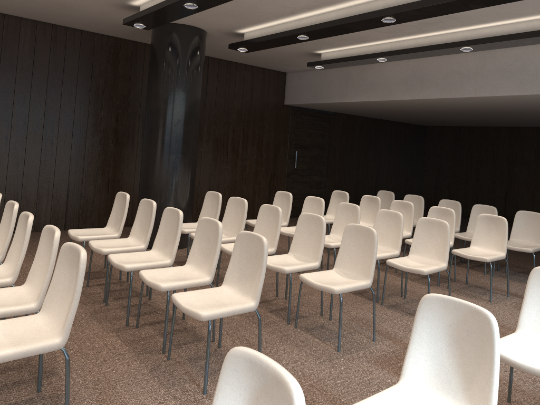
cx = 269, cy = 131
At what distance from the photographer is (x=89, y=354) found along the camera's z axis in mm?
3205

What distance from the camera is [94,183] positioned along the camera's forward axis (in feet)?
24.5

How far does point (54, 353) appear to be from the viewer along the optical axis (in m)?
3.18

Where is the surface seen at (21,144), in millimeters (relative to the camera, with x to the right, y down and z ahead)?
(-3648, 192, 6782)

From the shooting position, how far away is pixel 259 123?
9.57 meters

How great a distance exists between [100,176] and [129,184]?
51 centimetres

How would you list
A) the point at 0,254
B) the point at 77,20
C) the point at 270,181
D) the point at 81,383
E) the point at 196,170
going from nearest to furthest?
the point at 81,383 → the point at 0,254 → the point at 77,20 → the point at 196,170 → the point at 270,181

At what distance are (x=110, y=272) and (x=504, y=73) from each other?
5592mm

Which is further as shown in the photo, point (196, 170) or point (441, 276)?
point (196, 170)

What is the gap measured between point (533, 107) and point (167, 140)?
5762mm

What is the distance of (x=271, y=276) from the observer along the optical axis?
17.9 feet

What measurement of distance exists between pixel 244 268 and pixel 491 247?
3.59 meters

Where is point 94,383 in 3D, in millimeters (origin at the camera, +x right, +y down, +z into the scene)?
(-1079, 1546, 2835)

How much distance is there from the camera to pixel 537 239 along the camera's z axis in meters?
6.19

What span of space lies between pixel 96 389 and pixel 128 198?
246cm

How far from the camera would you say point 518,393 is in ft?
10.1

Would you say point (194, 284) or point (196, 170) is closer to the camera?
point (194, 284)

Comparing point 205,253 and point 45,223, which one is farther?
point 45,223

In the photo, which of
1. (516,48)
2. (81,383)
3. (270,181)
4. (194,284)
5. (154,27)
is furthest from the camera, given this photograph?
(270,181)

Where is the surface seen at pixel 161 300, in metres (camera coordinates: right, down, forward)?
(-1.03, 1.60, 4.38)

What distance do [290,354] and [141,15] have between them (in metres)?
3.94

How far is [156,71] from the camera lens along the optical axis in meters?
6.50

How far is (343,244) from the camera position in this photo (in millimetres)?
4143
